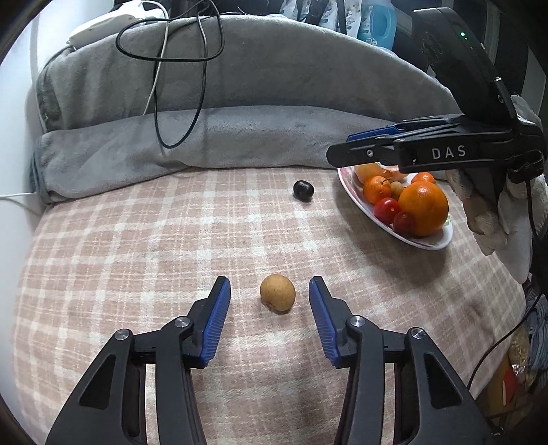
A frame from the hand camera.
sensor-to-tan fruit @ (277,292) distance	14.3 centimetres
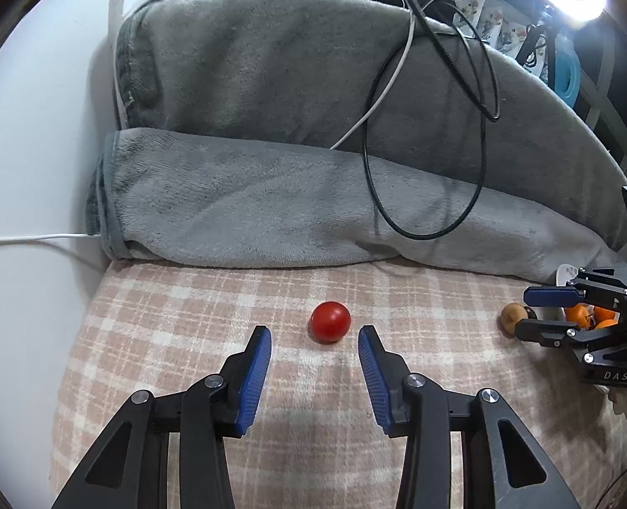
sensor-to-red cherry tomato @ (329,321) distance	14.6 centimetres
